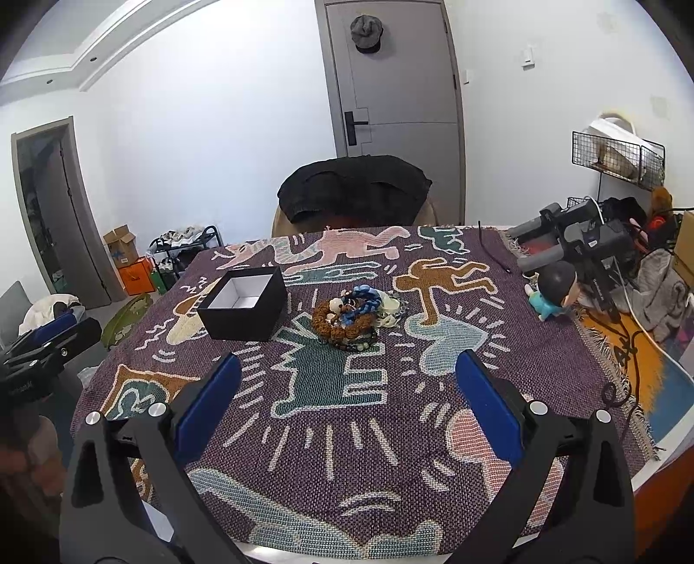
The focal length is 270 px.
Depth of the spot at column 443, row 234 from the viewer? Answer in a sentence.
The depth is 57.6 cm.

Depth of the spot at column 141, row 175 from the viewer? Answer in a sentence.
The depth is 167.0 cm.

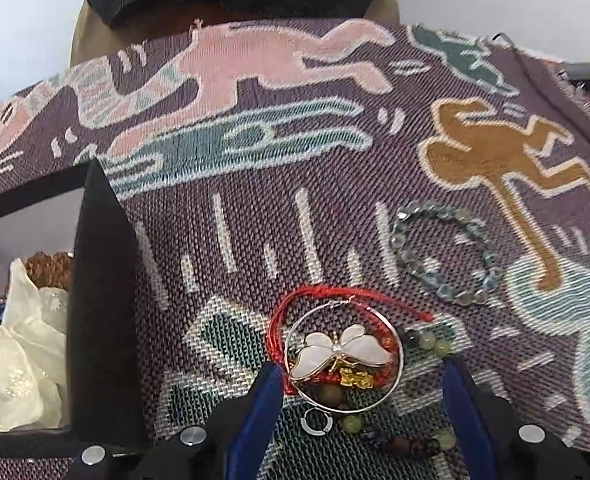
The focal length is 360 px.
Depth of the spot at column 189, row 285 from the viewer? Answer in a sentence.
The depth is 17.6 cm.

Depth of the spot at column 478, row 86 from the viewer? Answer in a sentence.
The depth is 30.0 cm.

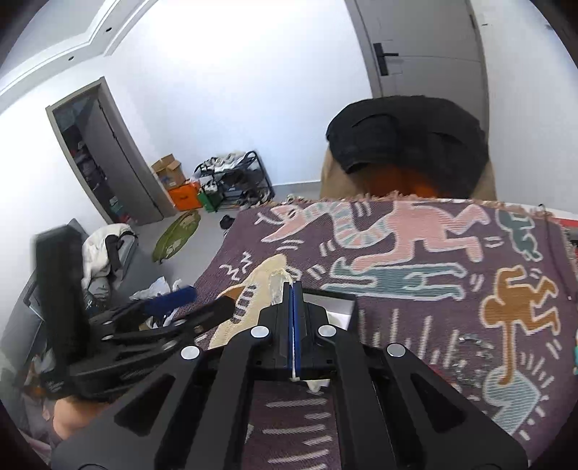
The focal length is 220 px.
Depth of the spot at column 224, row 188 from the viewer? Answer in a sentence.
The depth is 197.0 cm.

Depth of the spot at column 274, row 323 from the viewer? Answer in a sentence.
The depth is 9.1 cm.

